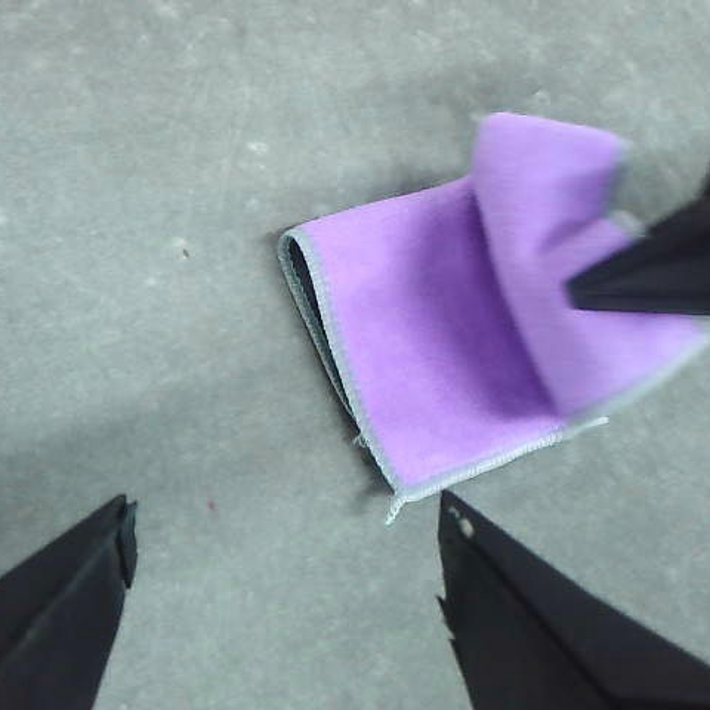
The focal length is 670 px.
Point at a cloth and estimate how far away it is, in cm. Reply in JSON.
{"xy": [444, 340], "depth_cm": 30.5}
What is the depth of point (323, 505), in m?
0.283
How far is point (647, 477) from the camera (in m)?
0.323
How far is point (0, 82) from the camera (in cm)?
31.4
